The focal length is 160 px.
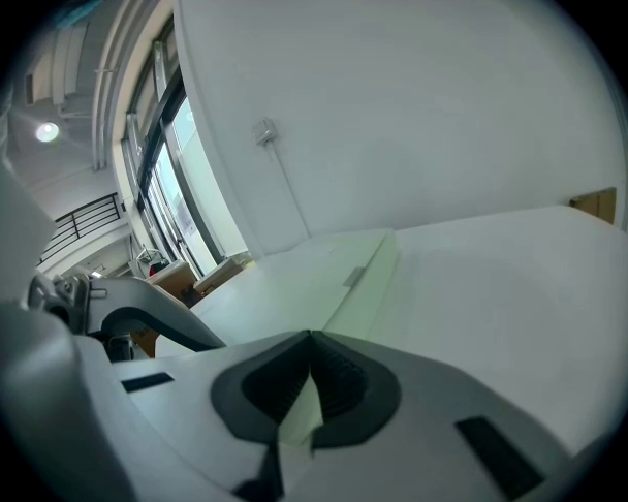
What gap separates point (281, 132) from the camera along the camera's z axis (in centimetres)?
49.5

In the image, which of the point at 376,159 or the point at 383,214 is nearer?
the point at 376,159

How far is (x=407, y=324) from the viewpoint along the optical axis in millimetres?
155

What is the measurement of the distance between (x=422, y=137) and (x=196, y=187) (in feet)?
5.955

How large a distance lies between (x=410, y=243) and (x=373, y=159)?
28.8 cm

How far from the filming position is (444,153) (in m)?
0.330

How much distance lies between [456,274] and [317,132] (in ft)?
1.795

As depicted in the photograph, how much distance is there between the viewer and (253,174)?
2.019ft

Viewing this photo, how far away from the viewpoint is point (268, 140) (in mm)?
529

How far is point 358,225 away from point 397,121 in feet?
1.175

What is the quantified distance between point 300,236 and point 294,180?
229 mm

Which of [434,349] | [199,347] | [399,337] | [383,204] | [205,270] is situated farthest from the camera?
[205,270]

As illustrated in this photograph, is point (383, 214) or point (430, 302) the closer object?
point (430, 302)

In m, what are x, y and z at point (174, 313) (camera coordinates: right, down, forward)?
(-0.099, 0.044, 0.083)

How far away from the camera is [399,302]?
0.632ft

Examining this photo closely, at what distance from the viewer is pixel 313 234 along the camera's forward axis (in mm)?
633

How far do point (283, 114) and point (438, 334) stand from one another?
0.719m

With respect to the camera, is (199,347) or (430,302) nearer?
(199,347)

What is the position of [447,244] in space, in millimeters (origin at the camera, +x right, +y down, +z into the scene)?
(265, -15, 252)

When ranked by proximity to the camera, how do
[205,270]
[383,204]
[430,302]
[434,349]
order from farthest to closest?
[205,270] > [383,204] > [430,302] > [434,349]

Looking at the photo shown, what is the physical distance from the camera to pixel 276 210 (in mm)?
651

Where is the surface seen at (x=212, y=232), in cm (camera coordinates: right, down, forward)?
(-106.4, -19.3, 145.2)

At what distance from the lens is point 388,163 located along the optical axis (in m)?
0.414
